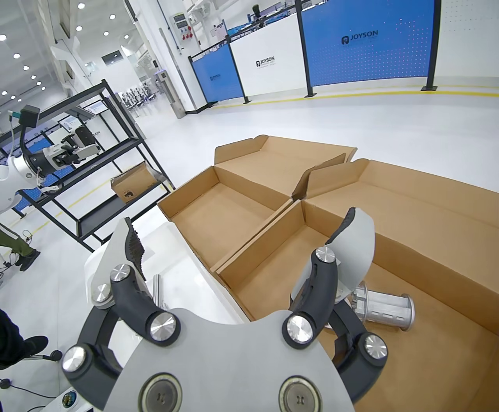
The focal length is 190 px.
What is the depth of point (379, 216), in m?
0.30
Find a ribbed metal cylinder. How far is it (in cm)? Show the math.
Pixel: (384, 308)
Opposite edges: (378, 323), (386, 294)
Span in pixels = √((386 − 378)² + (323 − 294)²) = 30 px
True span ≈ 3.8 cm
Distance = focal length × true span ÷ span in pixels = 190 × 3.8 ÷ 30 = 24.1 cm
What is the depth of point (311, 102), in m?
2.50
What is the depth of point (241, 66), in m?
3.26
